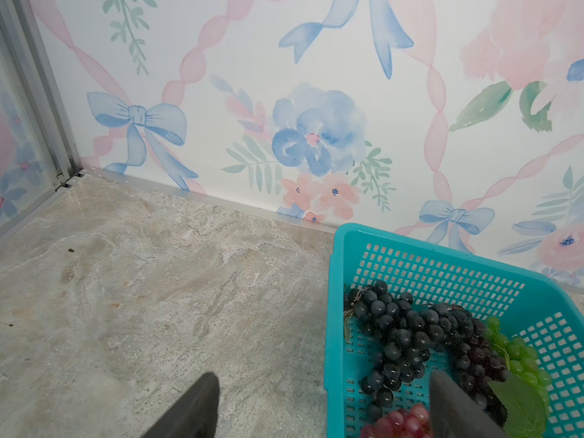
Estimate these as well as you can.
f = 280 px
If the gripper moved right, as seen from its wrist camera, would that carry it toward the green leaf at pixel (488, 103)? Answer: Yes.
Which way should the green leaf slide to reach the nearer side edge of the photo, right or left? Answer: Right.
